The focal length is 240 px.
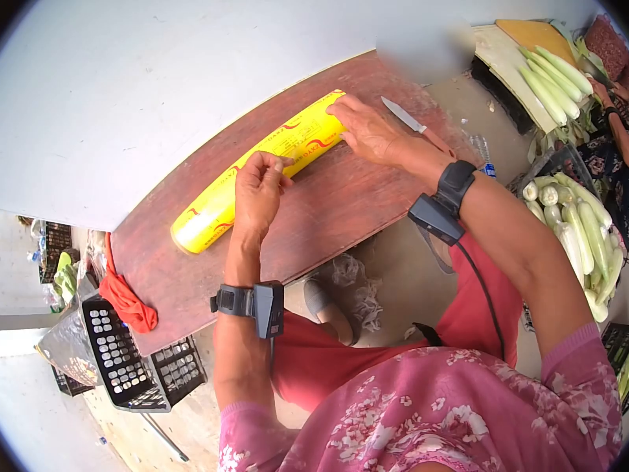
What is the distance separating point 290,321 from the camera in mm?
442

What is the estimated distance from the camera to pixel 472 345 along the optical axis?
29.7 cm

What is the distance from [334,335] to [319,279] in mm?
194

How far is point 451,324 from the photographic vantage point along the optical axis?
334mm

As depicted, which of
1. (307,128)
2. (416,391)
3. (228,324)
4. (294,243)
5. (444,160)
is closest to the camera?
(416,391)

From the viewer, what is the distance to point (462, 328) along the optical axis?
0.31m

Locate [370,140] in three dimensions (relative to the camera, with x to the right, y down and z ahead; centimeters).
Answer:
(7.2, -12.4, 29.1)

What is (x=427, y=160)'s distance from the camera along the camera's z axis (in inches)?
10.12

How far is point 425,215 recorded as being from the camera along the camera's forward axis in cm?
25.9

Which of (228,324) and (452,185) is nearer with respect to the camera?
(452,185)

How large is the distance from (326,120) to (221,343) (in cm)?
38.4

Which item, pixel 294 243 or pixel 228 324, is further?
pixel 294 243

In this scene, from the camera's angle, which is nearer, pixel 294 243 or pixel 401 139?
pixel 401 139

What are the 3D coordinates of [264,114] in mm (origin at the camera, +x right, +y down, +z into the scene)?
(-117, -285, 507)

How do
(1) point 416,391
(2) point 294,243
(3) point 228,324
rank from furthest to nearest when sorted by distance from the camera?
1. (2) point 294,243
2. (3) point 228,324
3. (1) point 416,391

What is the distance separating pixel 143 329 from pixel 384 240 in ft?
2.38

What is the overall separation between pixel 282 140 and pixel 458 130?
0.37 metres

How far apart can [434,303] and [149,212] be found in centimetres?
84.9

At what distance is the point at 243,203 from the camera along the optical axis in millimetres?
289

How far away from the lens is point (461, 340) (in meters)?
0.32

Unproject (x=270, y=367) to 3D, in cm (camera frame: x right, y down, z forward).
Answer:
(-6.2, 18.2, 29.7)

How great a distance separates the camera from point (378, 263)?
69.0cm

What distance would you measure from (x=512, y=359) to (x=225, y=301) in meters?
0.49
